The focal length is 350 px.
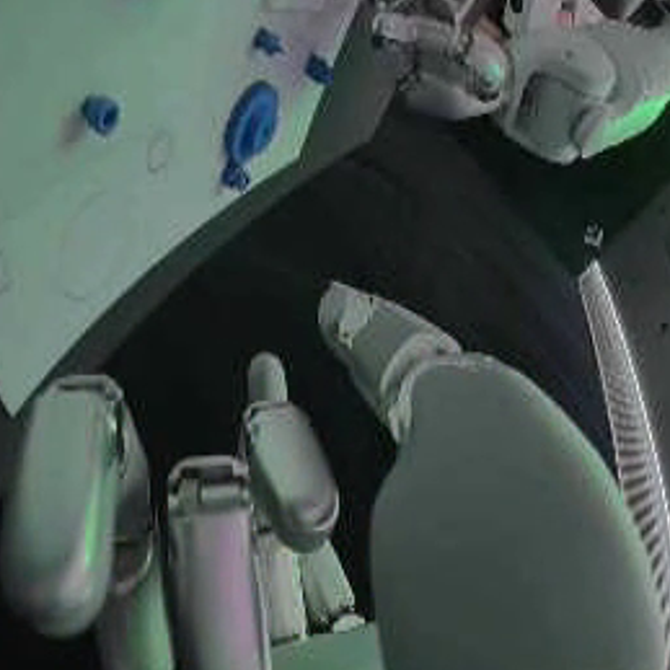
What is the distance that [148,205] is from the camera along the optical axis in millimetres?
229

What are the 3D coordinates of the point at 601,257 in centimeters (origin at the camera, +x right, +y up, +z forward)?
(219.5, 63.4, 241.6)

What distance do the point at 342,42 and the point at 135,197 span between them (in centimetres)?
27.7

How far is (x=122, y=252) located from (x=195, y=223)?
93 millimetres

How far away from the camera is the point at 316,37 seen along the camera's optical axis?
30.4 centimetres

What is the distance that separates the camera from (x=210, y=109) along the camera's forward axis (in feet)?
0.777

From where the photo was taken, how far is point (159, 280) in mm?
309

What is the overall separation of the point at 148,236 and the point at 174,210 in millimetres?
28

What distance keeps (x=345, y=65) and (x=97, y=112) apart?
0.363m

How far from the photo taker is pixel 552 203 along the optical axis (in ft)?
8.030

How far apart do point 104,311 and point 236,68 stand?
174mm

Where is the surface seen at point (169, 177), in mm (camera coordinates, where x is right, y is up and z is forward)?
(-119, 95, 235)

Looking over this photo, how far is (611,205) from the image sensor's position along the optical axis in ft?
7.503

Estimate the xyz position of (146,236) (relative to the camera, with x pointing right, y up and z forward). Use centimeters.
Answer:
(-14.2, 6.4, 24.6)

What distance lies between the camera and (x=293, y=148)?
432 mm

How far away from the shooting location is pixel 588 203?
7.715 feet

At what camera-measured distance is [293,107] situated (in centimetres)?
35.9
